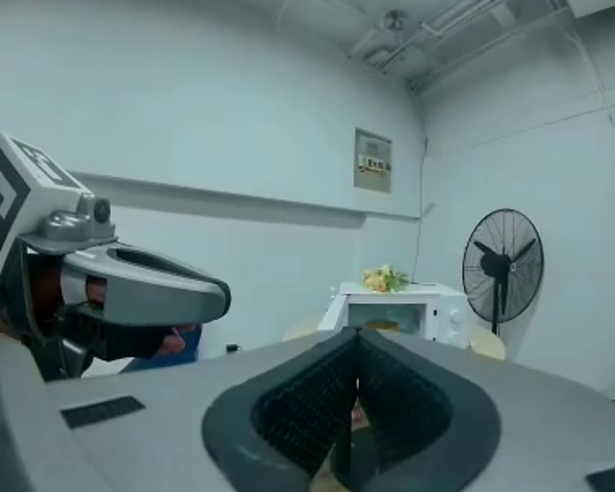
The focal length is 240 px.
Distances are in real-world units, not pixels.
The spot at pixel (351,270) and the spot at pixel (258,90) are 1.65 meters apart.
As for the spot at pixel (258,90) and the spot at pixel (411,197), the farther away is the spot at pixel (411,197).
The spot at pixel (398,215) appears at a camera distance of 2.20 meters.
